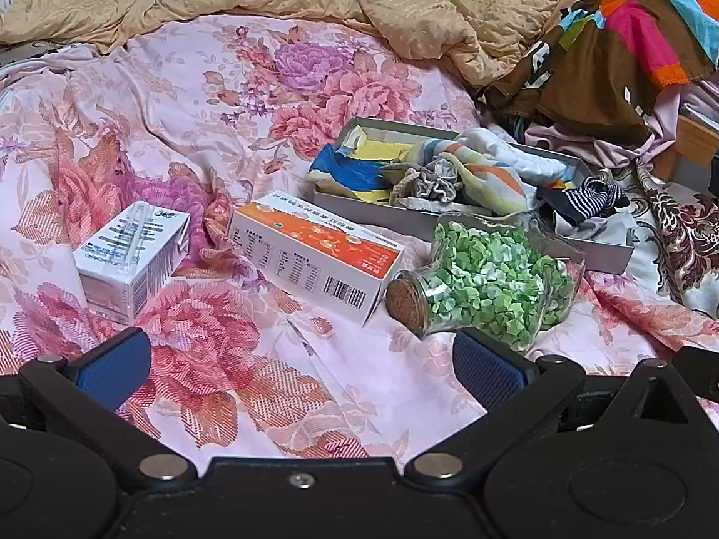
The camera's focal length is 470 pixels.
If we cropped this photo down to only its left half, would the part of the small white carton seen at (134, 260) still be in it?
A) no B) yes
B) yes
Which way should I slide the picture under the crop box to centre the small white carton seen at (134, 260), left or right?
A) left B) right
B) right
